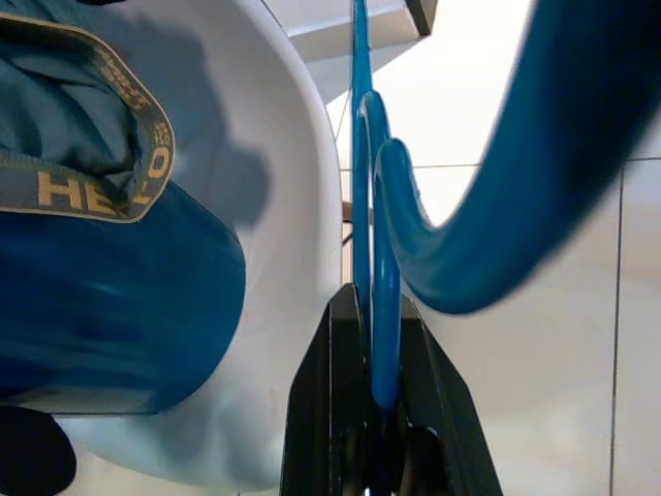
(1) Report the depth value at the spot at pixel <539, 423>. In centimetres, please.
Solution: 59.5cm
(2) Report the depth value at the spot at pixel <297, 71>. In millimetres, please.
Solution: 354mm
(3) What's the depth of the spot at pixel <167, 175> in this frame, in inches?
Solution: 9.5in
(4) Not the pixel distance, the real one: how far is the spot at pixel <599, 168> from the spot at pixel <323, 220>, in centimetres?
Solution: 27.9cm
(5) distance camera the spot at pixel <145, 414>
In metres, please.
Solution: 0.411m
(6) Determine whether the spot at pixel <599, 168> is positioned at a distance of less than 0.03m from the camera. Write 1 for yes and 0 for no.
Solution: 0
